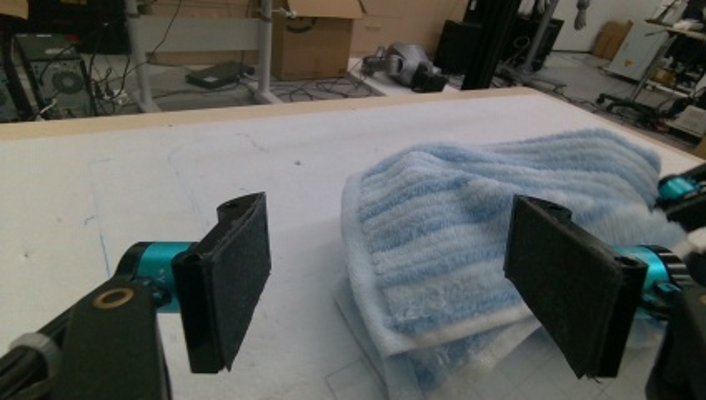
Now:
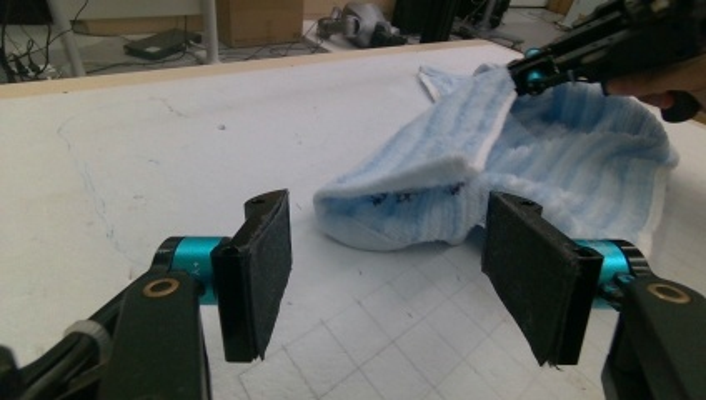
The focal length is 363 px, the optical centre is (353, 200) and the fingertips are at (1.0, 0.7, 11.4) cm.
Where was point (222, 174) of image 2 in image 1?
[300, 204]
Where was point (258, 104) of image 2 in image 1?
[326, 143]
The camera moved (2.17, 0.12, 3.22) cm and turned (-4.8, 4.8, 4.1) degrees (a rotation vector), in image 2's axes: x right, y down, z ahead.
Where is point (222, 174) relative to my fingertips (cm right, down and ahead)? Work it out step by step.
In image 1: (300, 204)
Lens distortion: small
Without the rotation = (300, 204) rotated by (4.8, -4.8, -4.1) degrees = (268, 178)
Disparity in x = 268 - 222 = 46 px
Pixels from centre = 268 - 353 = -85 px
Depth = (focal length × move right - pixels from centre × move ahead) / disparity = (363 × 2.17 - (-85) × 3.22) / 46 = (787.71 - (-273.7)) / 46 = 1061.41 / 46 = 23.1 cm
Right of the camera = (x - centre x) × depth / focal length = (222 - 353) × 23.1 / 363 = -8.3 cm
Down from the camera = (y - centre y) × depth / focal length = (174 - 200) × 23.1 / 363 = -1.7 cm
From the fingertips = (right, down, depth) - fingertips = (-8.3, -1.7, 23.1) - (1.0, 0.7, 11.4) = (-9.3, -2.4, 11.7) cm
Between the fingers? no
